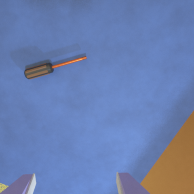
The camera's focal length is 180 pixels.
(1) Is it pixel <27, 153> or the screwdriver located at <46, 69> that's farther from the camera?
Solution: pixel <27, 153>
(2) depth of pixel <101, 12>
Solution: 38.6 cm
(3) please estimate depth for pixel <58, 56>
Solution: 41.1 cm
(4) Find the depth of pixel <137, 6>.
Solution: 38.6 cm
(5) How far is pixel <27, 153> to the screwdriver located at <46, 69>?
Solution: 25.4 cm
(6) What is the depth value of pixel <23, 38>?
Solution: 39.4 cm
